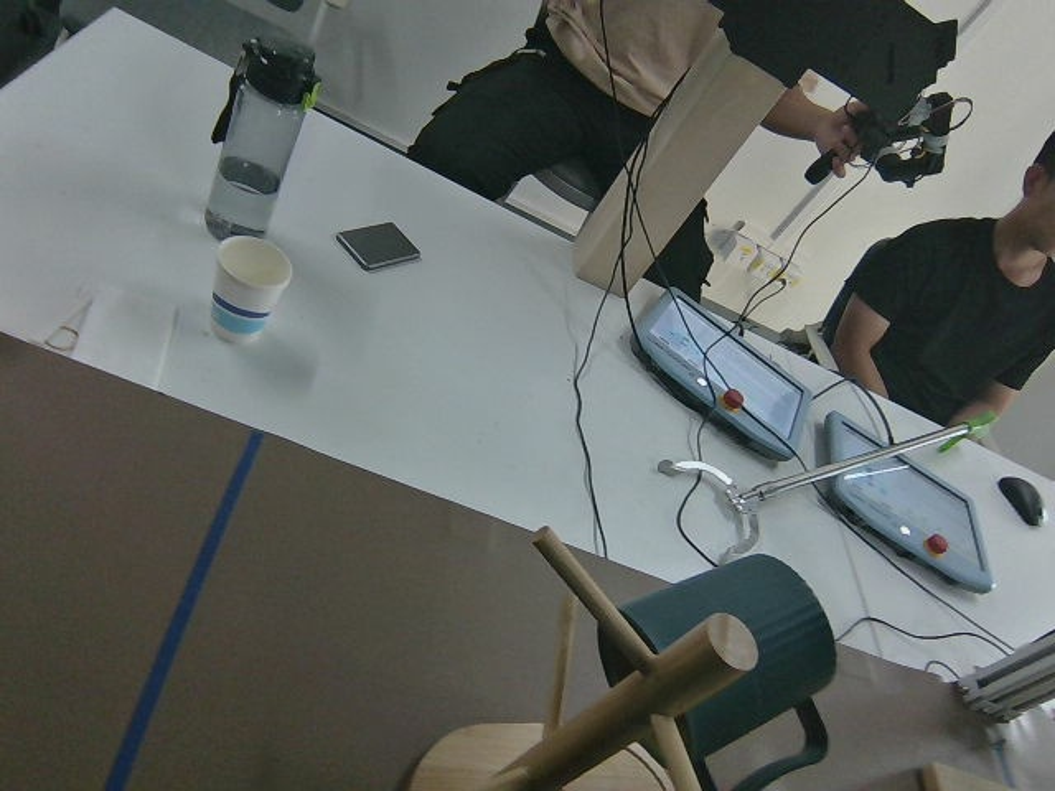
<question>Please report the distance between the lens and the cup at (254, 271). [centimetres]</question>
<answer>76.6 cm</answer>
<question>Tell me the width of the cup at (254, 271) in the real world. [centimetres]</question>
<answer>6.2 cm</answer>
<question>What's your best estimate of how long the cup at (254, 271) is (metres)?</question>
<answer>0.110 m</answer>
